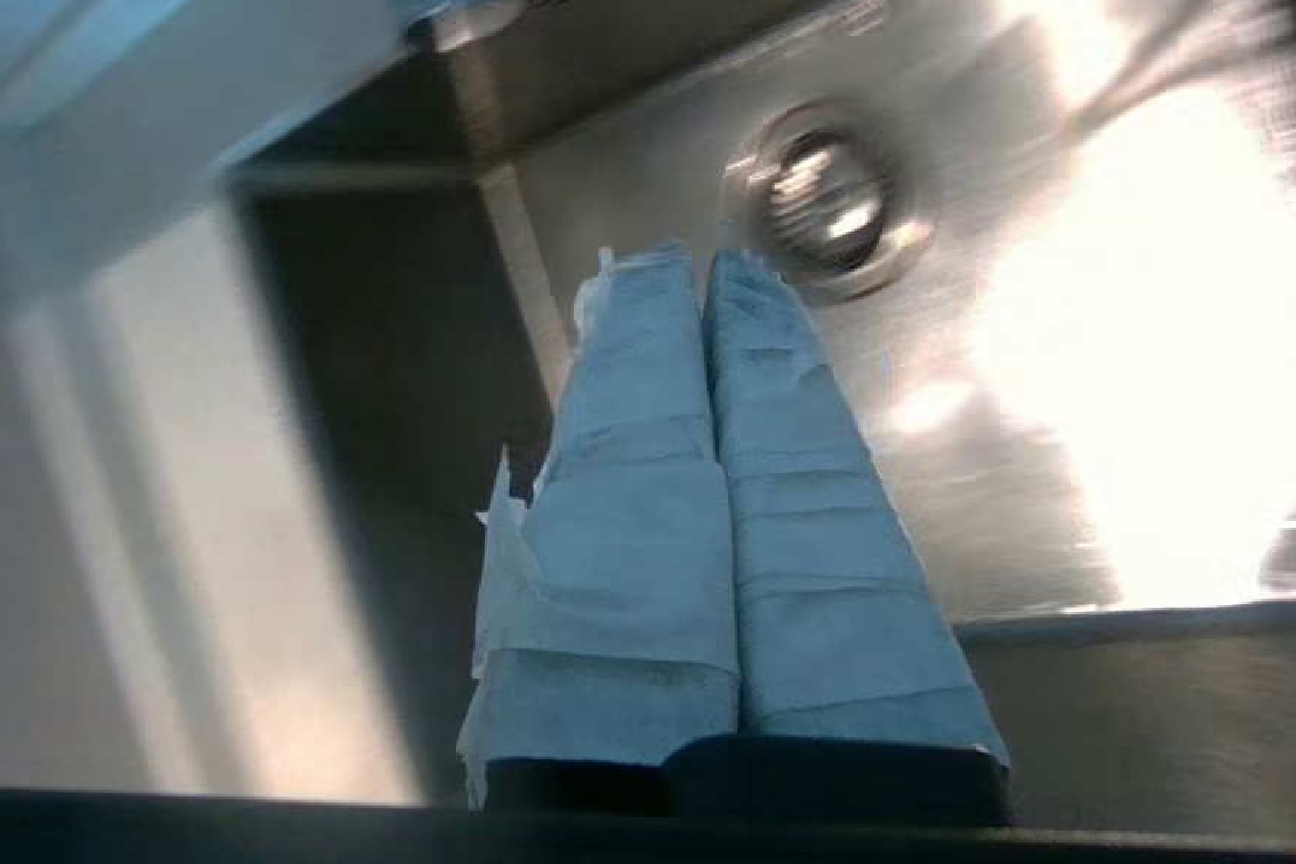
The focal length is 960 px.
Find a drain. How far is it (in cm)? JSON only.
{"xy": [838, 203], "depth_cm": 56.9}
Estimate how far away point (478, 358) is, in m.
0.66
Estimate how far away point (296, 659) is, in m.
0.58
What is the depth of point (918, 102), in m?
0.53
